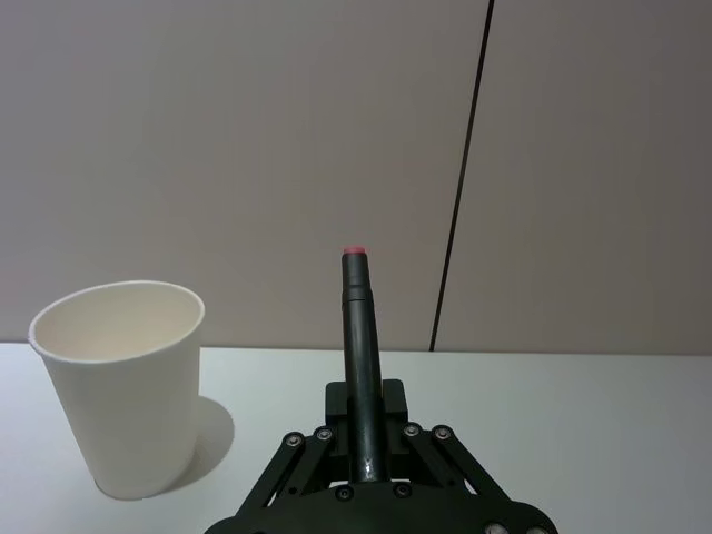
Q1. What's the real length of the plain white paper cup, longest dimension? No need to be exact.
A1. Around 13 centimeters

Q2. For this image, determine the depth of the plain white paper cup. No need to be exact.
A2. Around 23 centimeters

